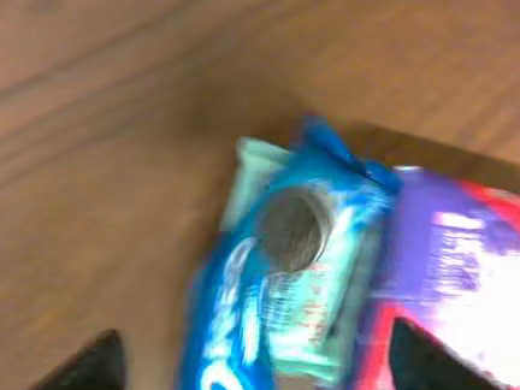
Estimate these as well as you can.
would 6 inches of forward travel leave the gripper short of the blue Oreo packet at pixel (234, 315)
Reply YES or NO.

NO.

What is the remaining forward travel for the fingers to reach the mint-green packet at pixel (311, 314)?

3.4 inches.

Does the mint-green packet at pixel (311, 314) sit on the left-hand side of the gripper in this picture? Reply YES or NO.

NO.

Relative to the gripper, how far over to the left or right is the blue Oreo packet at pixel (234, 315)?

Left by 0.3 inches.

